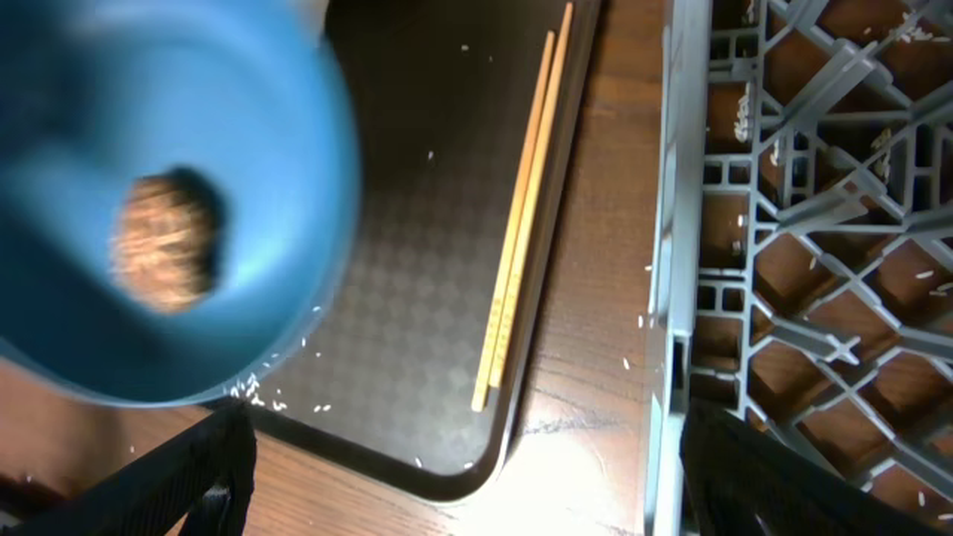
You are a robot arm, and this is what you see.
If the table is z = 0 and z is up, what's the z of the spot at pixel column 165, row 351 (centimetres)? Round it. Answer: 13 centimetres
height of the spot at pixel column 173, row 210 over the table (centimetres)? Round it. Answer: 13 centimetres
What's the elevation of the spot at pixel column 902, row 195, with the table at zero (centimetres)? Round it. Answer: 2 centimetres
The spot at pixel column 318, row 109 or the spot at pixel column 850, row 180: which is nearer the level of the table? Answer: The spot at pixel column 850, row 180
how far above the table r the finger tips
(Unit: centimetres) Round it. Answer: 21 centimetres
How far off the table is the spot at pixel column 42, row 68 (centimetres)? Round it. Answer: 16 centimetres
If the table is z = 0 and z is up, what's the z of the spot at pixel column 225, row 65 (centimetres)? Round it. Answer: 13 centimetres
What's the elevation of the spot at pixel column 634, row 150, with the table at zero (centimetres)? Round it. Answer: 0 centimetres
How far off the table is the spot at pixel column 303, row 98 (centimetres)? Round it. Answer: 13 centimetres
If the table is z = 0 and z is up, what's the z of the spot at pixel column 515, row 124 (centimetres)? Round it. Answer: 0 centimetres
